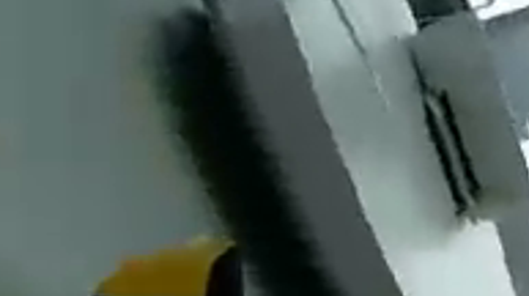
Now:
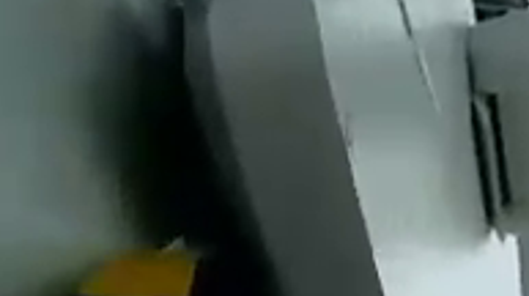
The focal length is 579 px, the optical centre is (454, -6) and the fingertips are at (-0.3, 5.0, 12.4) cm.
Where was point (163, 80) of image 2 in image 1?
[194, 69]
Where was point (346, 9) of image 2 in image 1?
[305, 16]
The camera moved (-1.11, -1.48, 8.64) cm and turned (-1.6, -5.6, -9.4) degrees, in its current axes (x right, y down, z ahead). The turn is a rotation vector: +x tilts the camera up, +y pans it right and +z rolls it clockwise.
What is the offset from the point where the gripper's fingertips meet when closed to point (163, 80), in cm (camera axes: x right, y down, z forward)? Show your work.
Same point in image 1: (194, 69)
Lens distortion: large, but it mostly cancels out here
Without the rotation = (194, 69) rotated by (1.6, 5.6, 9.4) degrees = (253, 13)
Disparity in x = 253 - 163 = 90 px
Pixels from centre = 253 - 454 = -201 px
Depth = (focal length * move right - pixels from centre * move ahead) / disparity = (579 * (-1.11) - (-201) * 8.64) / 90 = (-642.69 - (-1736.64)) / 90 = 1093.95 / 90 = 12.2 cm
Right of the camera ~ -6.8 cm
Down from the camera ~ 2.0 cm
Offset = (right, down, depth) - fingertips = (-6.8, 2.0, 12.2) - (-0.3, 5.0, 12.4) = (-6.5, -3.0, -0.2) cm
Is that point where the fingertips would close? no
